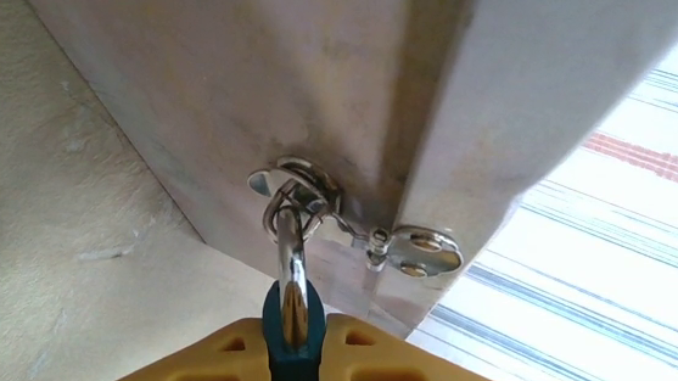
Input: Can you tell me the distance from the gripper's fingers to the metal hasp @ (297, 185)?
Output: 0.04 metres.
